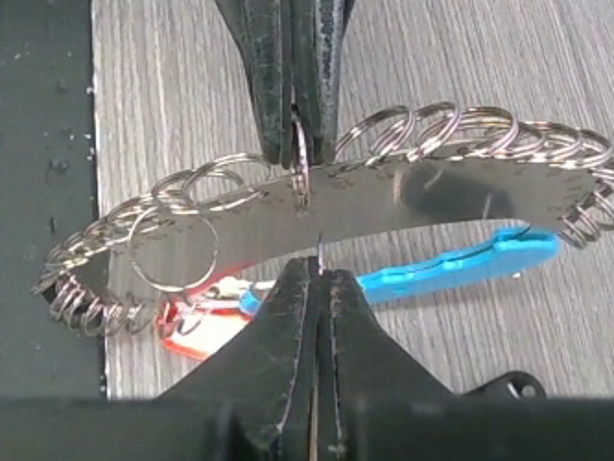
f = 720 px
### Does the gap between the lens and pixel x=247, y=338 exceed 54 mm? Answer yes or no.
Yes

### Is pixel x=570, y=0 nearer the camera than pixel x=216, y=244, or is it the reverse?
Pixel x=216, y=244

### What's nearer the camera in this picture, pixel x=74, y=150 or pixel x=410, y=212?
Pixel x=410, y=212

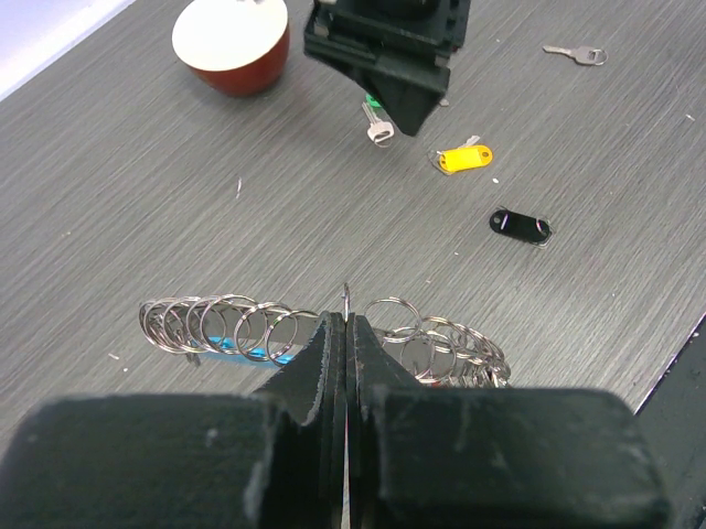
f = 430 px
### Does the gap between the lens and pixel x=365, y=331 exceed 60 mm? Answer yes or no.
Yes

### Is pixel x=631, y=347 nearer the camera than pixel x=273, y=250, or is it the reverse?
Pixel x=631, y=347

### What's nearer the camera in this picture, pixel x=154, y=78 or pixel x=333, y=265?
Pixel x=333, y=265

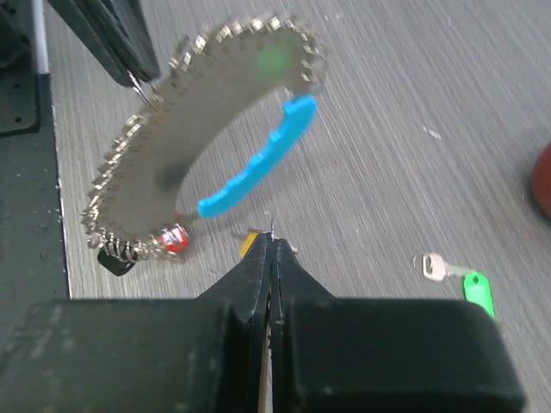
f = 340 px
### Does the gap between the lens and pixel x=35, y=194 exceed 200 mm? Answer yes or no.
Yes

### Is pixel x=39, y=290 nearer the camera than pixel x=467, y=50, or is it the reverse?
Pixel x=39, y=290

### What's nearer the camera in this picture, pixel x=426, y=107 or pixel x=487, y=323?
Pixel x=487, y=323

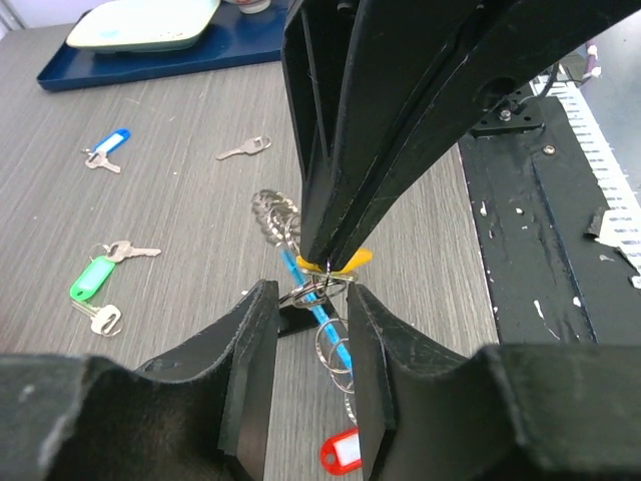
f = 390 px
### Does the gap between the lens and pixel x=119, y=74 exceed 1000 mm? Answer yes or no.
No

### Is pixel x=230, y=331 nearer the camera than pixel x=207, y=170, or is it the reverse?
Pixel x=230, y=331

### What's nearer the camera in this picture, pixel x=58, y=288 or pixel x=354, y=176?
Pixel x=354, y=176

